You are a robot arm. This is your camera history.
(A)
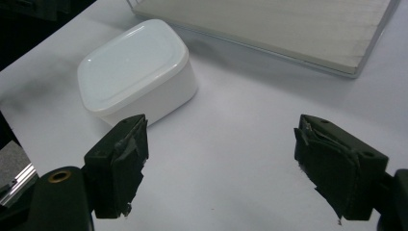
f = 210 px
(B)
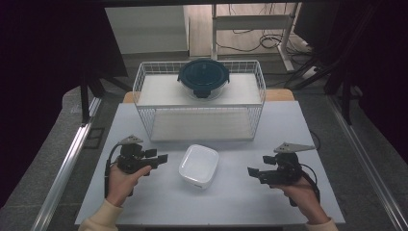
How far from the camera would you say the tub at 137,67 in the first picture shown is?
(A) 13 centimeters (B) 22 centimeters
B
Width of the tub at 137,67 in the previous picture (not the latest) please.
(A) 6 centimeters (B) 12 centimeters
B
